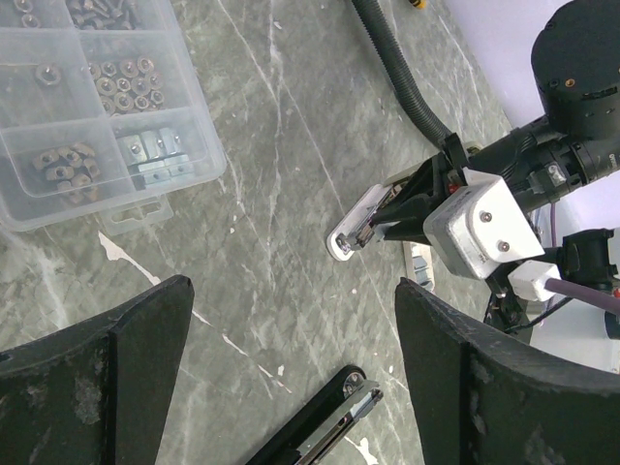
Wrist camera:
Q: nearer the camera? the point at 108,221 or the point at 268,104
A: The point at 108,221.
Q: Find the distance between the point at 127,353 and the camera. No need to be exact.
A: 10 centimeters.
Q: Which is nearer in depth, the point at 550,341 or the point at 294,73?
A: The point at 294,73.
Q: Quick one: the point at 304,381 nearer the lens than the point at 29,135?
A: No.
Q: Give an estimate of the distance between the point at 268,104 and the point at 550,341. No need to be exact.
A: 63 centimeters.
